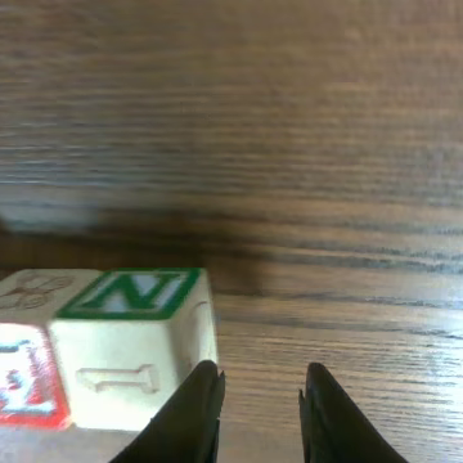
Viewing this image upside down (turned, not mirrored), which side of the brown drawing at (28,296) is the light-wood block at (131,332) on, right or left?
Left
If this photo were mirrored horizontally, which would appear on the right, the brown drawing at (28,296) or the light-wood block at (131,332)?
The brown drawing
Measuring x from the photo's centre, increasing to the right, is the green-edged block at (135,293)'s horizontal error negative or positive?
Negative
